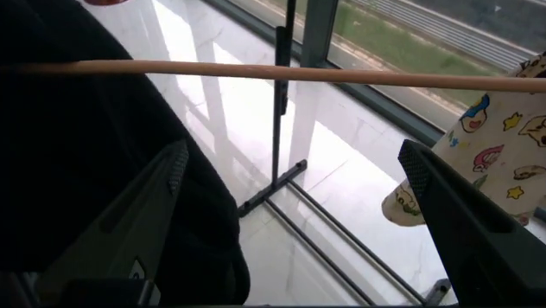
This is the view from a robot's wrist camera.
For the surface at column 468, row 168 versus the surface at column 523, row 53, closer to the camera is the surface at column 468, row 168.
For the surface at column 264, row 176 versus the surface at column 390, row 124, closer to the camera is the surface at column 264, row 176.
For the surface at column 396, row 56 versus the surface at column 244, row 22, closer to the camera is the surface at column 396, row 56.
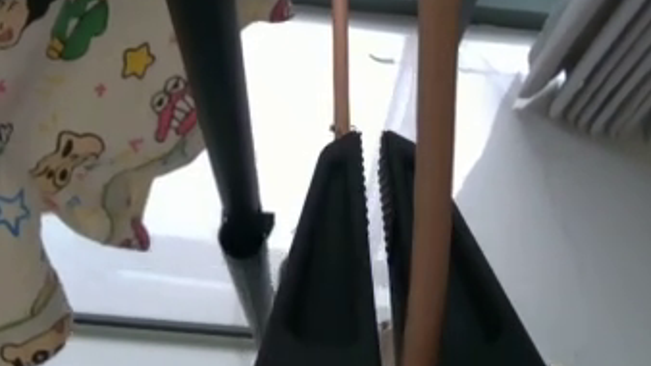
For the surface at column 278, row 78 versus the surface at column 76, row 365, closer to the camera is the surface at column 76, row 365.
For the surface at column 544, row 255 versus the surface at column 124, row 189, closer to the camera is the surface at column 124, row 189.
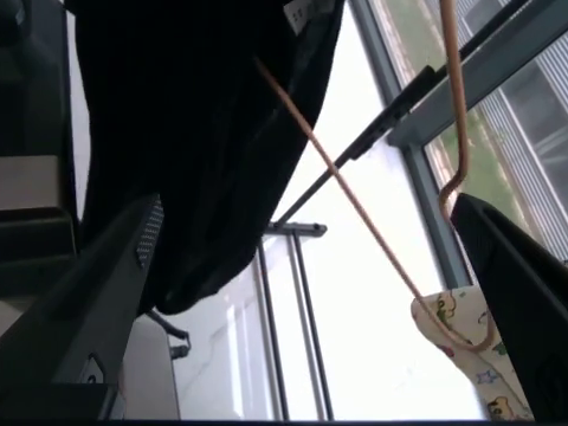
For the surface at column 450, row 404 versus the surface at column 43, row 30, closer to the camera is the surface at column 43, row 30.
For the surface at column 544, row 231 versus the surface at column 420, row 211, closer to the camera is the surface at column 544, row 231.
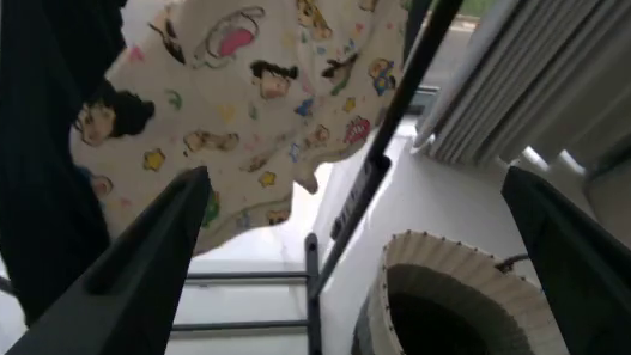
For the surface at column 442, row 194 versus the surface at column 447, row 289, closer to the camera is the surface at column 447, row 289.
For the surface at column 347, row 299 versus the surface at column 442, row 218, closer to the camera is the surface at column 347, row 299.
